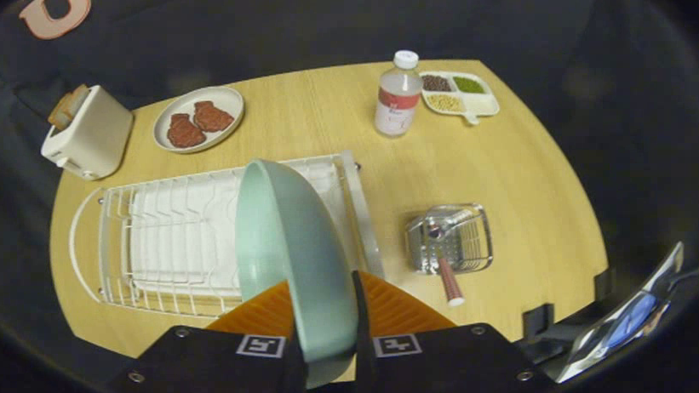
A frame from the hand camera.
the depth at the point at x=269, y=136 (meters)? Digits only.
0.45
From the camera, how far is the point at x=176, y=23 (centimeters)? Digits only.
37
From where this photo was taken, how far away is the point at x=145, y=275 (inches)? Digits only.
13
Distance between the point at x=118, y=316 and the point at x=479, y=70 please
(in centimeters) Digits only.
93
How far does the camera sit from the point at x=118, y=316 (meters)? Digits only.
0.32
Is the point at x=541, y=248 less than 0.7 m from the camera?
Yes.
